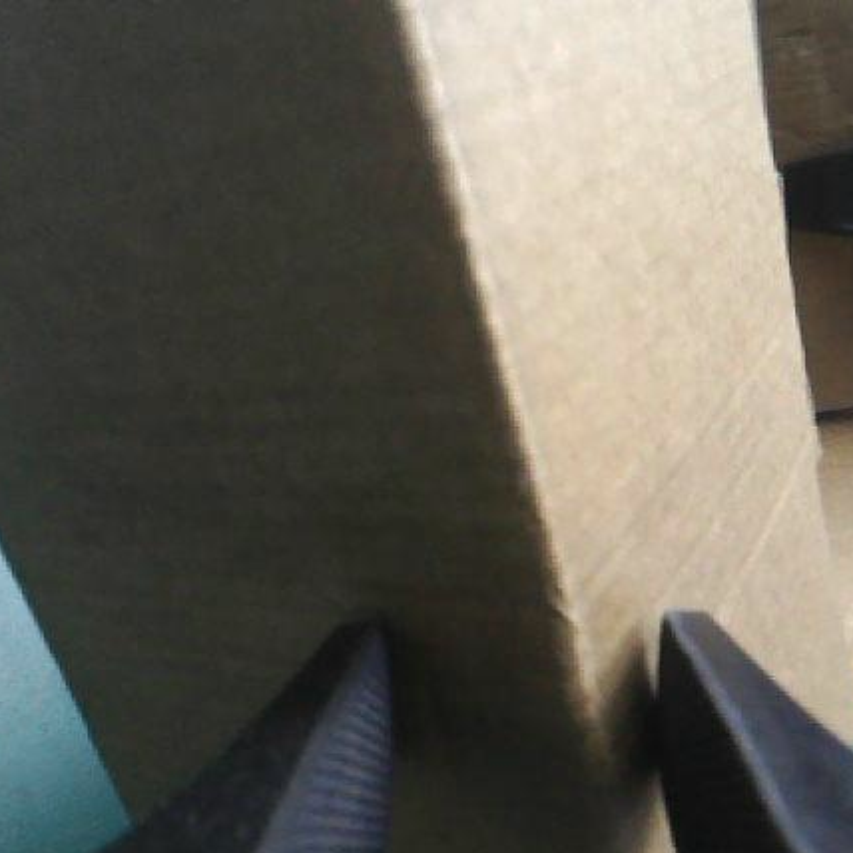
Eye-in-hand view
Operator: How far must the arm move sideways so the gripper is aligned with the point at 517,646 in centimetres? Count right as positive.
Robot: -0.1
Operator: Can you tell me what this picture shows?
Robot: It's a close-up of a brown, cardboard-like object with one side in shadow and one side lit, with two dark gripper fingers in front of it and a patch of teal at the lower left.
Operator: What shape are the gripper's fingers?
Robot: They are wedge-shaped, narrowing towards their tips.
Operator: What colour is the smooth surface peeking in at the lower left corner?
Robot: Teal, or blue-green.
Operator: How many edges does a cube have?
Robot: A cube has twelve edges.
